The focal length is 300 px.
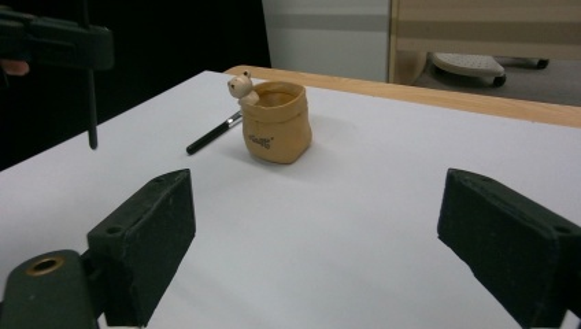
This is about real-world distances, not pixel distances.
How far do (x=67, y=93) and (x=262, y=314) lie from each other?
1.171 metres

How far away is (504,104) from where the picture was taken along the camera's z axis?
0.425m

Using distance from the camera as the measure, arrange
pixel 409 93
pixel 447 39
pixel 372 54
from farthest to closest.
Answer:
pixel 372 54, pixel 447 39, pixel 409 93

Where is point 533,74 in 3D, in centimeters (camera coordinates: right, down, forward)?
(139.3, -50.9, 168.9)

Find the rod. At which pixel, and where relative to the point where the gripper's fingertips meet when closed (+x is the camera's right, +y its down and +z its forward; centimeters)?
[92,118], offset (-15.7, -4.1, 11.0)

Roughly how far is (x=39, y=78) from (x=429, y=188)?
1.202 meters

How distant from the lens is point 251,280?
9.47 inches

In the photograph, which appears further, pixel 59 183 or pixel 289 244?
pixel 59 183

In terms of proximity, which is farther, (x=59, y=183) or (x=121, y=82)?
(x=121, y=82)

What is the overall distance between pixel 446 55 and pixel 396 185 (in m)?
1.847

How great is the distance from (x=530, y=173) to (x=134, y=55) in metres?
1.306

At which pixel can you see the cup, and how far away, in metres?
(277, 124), 0.323 metres

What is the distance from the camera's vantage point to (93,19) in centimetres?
103.1

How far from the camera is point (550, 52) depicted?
1.121 metres

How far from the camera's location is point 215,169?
1.217 ft

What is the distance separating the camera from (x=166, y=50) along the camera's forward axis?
1.269m

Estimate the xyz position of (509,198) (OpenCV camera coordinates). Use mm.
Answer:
(56, 9, 76)

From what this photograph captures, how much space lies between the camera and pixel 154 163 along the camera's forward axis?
40.1 centimetres

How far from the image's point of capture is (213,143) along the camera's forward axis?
422 mm
